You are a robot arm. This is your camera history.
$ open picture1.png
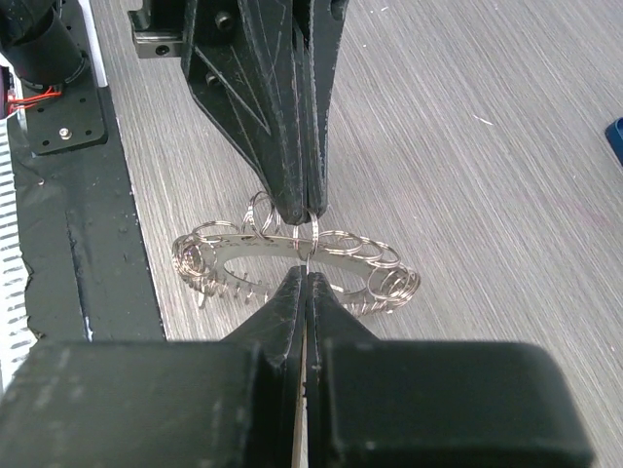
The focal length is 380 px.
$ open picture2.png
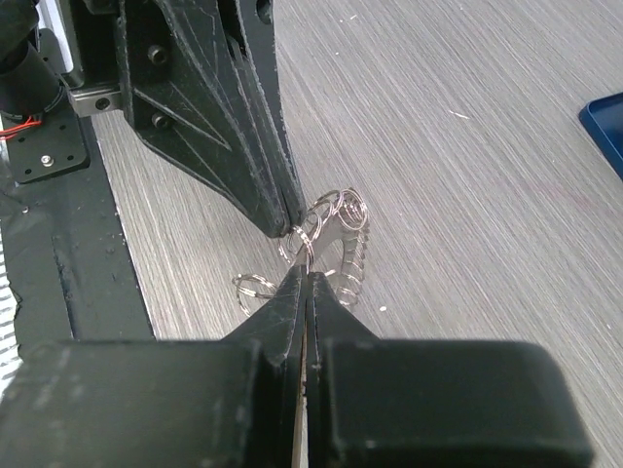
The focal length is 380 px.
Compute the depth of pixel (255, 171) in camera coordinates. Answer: Approx. 140 mm.
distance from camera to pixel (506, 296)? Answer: Approx. 346 mm.
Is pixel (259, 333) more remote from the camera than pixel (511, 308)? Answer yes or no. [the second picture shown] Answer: No.
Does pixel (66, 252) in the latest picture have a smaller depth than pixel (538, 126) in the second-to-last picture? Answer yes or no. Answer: Yes.
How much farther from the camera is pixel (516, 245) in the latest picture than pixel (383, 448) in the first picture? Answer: 338 mm.
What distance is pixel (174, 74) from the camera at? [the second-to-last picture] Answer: Approx. 410 mm.
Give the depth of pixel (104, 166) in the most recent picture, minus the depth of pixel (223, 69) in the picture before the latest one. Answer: 231 mm.
